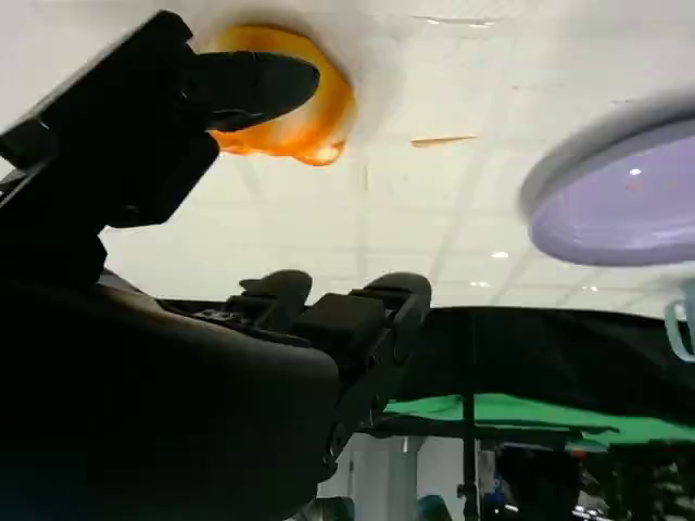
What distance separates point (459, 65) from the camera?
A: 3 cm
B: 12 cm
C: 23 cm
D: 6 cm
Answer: C: 23 cm
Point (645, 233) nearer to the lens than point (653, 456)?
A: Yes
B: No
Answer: A: Yes
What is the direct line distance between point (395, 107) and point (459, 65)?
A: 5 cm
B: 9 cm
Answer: A: 5 cm
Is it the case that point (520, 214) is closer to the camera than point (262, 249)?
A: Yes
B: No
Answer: A: Yes
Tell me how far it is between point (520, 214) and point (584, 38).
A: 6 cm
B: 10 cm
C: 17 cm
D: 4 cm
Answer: C: 17 cm
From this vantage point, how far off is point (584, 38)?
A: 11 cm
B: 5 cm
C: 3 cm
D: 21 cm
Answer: D: 21 cm
